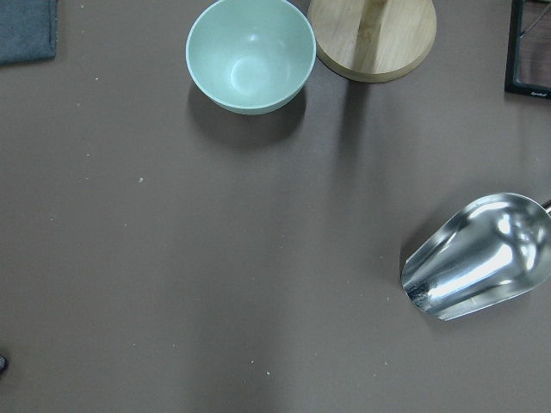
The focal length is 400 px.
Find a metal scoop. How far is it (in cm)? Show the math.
Location: (488, 255)
Endpoints: (463, 208), (498, 302)
Apparent size = sqrt((498 - 463)^2 + (302 - 208)^2) = 100 px
True size ≈ 9.4 cm
Depth = focal length * true size / apparent size = 400 * 9.4 / 100 = 37.6 cm
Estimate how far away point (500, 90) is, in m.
0.453
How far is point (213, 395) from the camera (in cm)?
39.8
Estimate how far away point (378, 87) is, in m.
0.459
